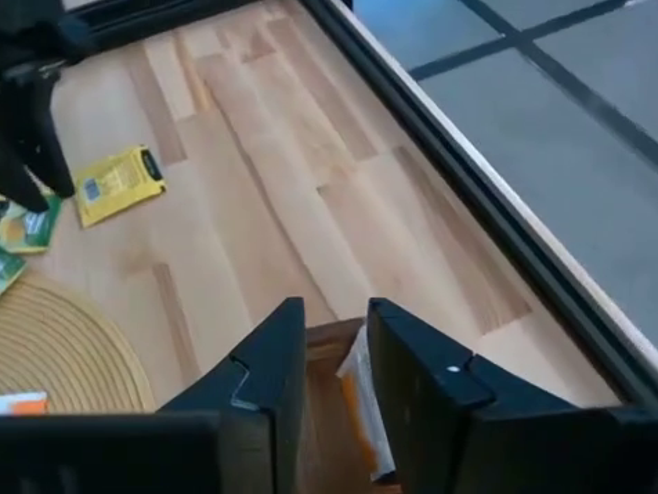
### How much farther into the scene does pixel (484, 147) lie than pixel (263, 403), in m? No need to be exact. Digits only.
1.45

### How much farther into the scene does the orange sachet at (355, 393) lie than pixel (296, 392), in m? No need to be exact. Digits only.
0.17

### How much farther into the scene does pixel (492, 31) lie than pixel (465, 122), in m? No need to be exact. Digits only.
0.27

